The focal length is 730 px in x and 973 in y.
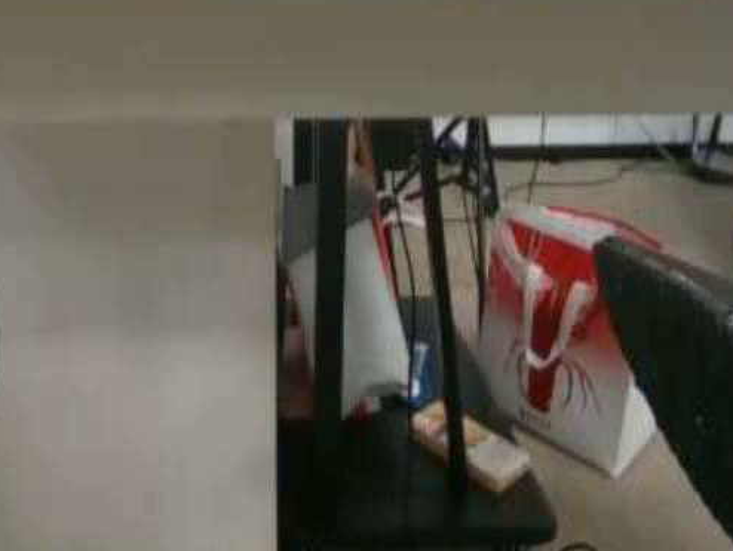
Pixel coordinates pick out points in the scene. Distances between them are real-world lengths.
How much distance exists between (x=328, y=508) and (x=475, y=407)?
399 mm

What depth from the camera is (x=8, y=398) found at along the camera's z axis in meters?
0.88

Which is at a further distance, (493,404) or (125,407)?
(493,404)

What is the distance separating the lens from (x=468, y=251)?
221.0 cm

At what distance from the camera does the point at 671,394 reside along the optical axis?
11.1 cm

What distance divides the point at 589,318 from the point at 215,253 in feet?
2.45

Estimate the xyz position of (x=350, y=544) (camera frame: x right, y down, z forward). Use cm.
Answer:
(-2.6, 29.7, 109.6)

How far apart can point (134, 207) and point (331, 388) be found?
386 millimetres

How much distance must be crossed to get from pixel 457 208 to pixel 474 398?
1.14 metres

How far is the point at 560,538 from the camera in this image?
4.115ft

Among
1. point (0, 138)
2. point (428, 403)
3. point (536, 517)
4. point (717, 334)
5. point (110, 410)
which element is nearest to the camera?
point (717, 334)

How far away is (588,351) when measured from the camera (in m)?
1.38

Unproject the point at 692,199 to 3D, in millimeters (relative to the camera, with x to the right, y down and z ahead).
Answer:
(1147, -209, 2838)

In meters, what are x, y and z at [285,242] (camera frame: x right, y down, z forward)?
(-0.134, -0.040, 1.195)

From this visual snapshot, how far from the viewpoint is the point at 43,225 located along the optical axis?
83.3 cm

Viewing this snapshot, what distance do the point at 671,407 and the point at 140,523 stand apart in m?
0.96

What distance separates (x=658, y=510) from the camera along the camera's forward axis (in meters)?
1.34

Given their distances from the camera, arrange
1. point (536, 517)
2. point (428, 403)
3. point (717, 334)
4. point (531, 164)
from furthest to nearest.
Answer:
point (531, 164) → point (428, 403) → point (536, 517) → point (717, 334)

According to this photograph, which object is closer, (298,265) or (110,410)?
(110,410)

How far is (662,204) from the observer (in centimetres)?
279.3

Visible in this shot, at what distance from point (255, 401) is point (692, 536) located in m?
0.77

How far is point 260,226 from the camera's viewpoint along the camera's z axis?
2.912ft
